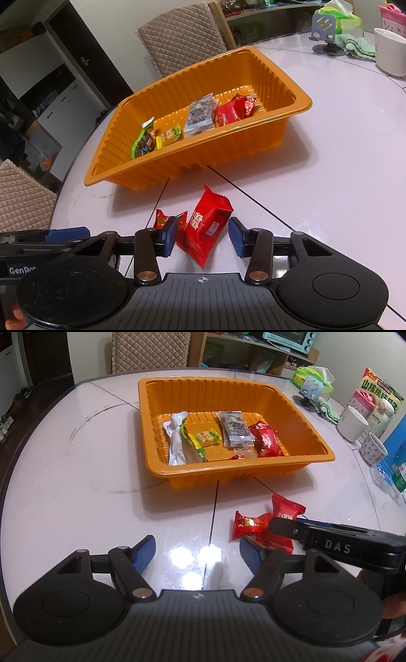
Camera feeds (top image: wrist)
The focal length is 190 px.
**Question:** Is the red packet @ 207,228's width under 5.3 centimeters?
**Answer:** yes

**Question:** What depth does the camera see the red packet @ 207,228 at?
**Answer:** about 15.9 centimeters

